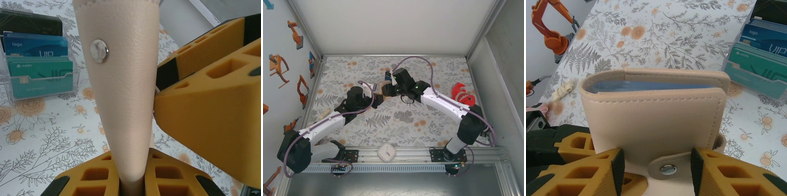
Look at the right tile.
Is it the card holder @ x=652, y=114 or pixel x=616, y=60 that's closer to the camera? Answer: the card holder @ x=652, y=114
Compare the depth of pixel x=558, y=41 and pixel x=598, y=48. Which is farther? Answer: pixel x=558, y=41
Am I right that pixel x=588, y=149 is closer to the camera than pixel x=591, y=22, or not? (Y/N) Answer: Y
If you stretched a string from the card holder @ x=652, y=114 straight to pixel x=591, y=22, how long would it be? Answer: 0.529 metres
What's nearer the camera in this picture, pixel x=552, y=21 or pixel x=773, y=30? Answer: pixel x=773, y=30
